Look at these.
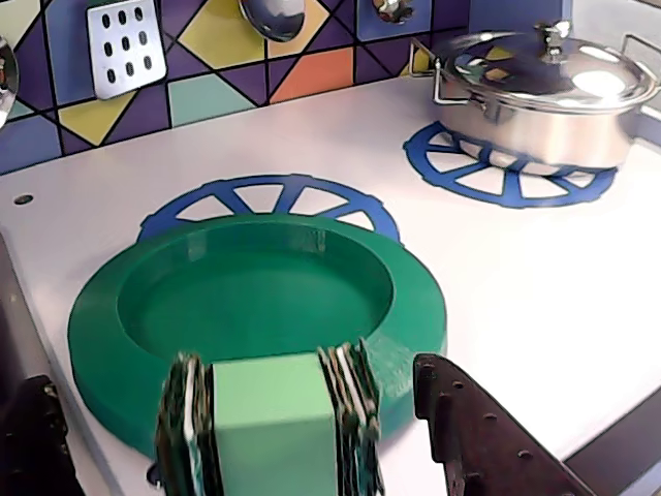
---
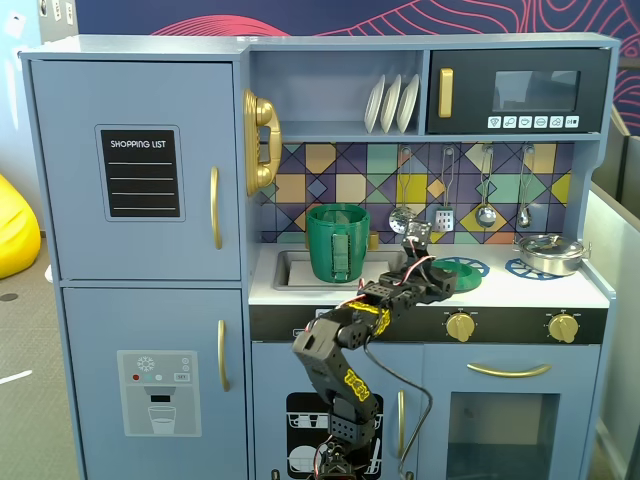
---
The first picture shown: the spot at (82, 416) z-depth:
19.2 cm
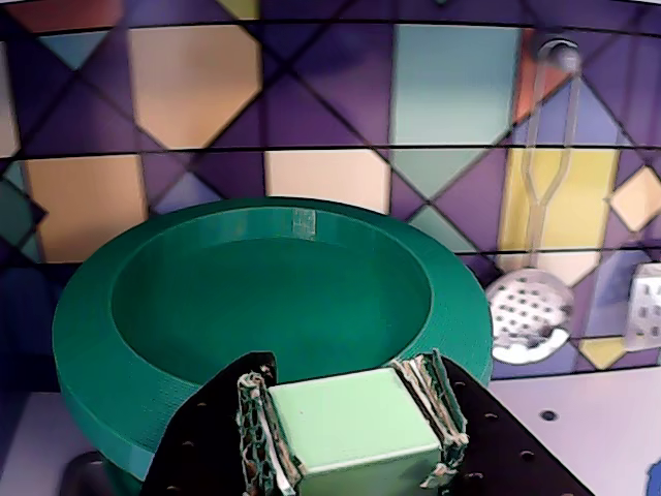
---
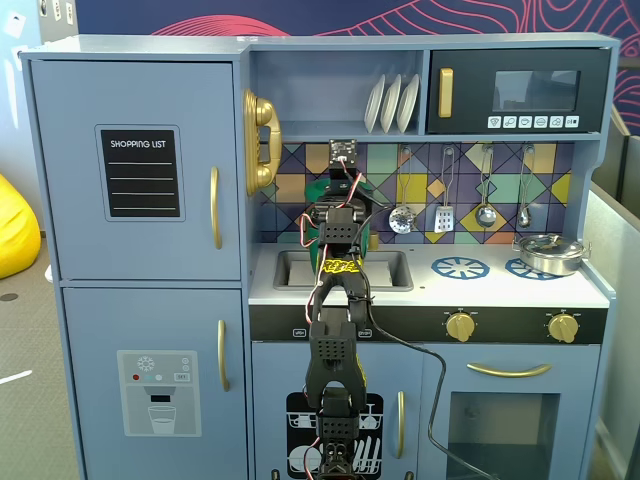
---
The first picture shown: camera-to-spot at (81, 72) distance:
33.6 cm
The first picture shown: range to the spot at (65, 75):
33.2 cm
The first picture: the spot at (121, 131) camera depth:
36.7 cm
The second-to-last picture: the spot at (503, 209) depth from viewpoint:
36.1 cm
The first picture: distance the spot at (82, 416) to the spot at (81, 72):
20.9 cm
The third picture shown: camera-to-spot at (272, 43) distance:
30.9 cm
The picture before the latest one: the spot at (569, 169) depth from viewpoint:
35.3 cm
